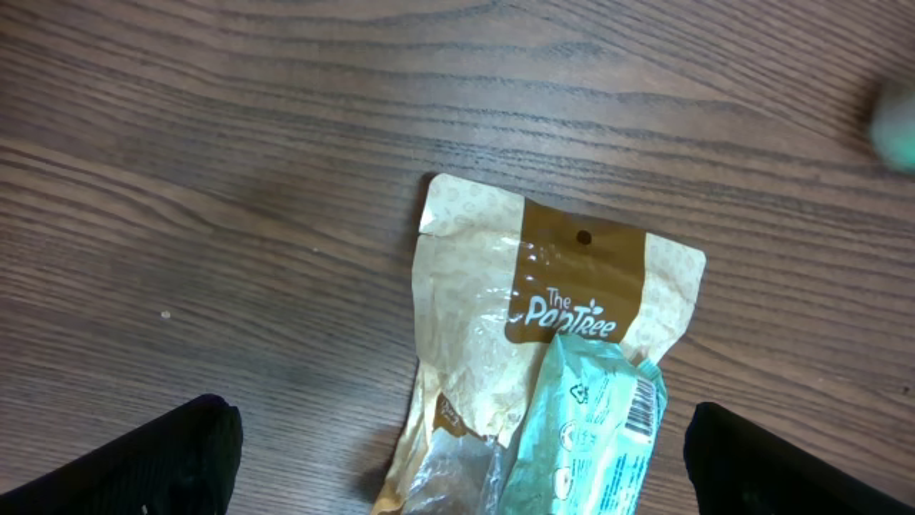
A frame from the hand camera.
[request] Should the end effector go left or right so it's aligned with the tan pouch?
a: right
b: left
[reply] a
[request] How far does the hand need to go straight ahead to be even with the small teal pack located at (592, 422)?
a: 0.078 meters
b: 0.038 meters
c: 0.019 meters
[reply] a
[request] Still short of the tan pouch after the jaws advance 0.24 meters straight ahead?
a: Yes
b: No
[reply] b
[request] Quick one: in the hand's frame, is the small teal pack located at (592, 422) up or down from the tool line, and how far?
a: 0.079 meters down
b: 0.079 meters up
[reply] a
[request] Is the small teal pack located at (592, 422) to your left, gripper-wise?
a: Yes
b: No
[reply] b
